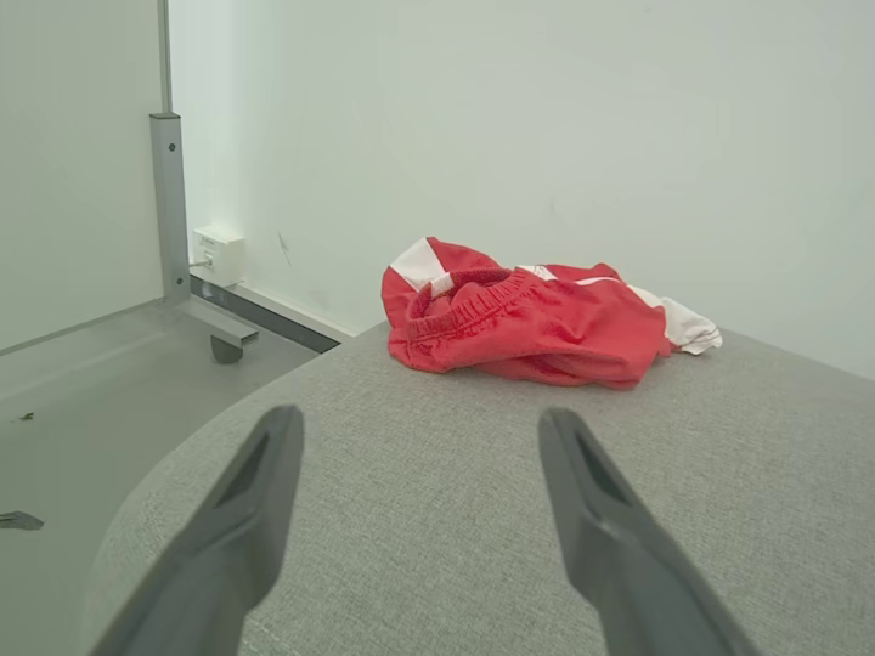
length estimate for the red cloth:
20.4 cm
the red cloth camera range:
35.4 cm
